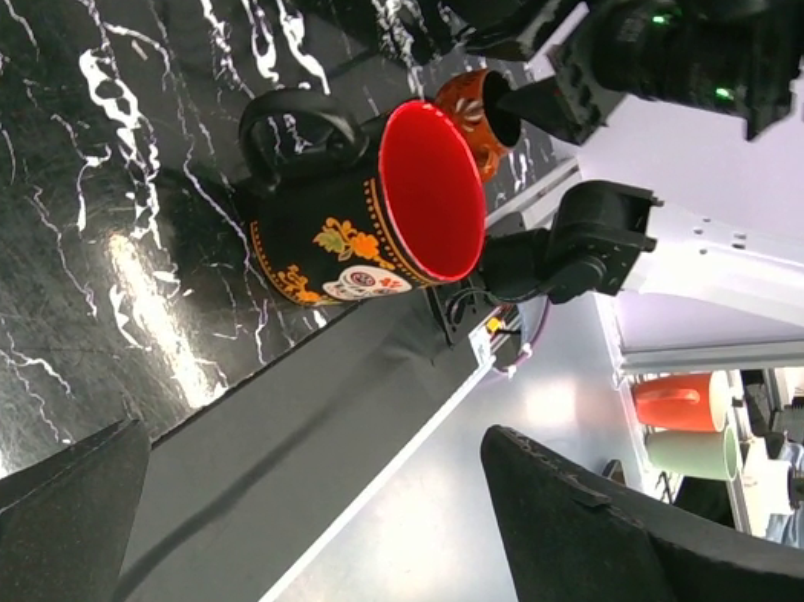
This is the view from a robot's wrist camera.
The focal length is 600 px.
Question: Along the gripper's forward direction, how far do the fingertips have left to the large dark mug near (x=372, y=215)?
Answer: Along the gripper's pointing direction, the large dark mug near (x=372, y=215) lies ahead of the fingertips by 7.1 in.

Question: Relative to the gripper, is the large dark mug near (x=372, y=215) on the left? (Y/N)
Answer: N.

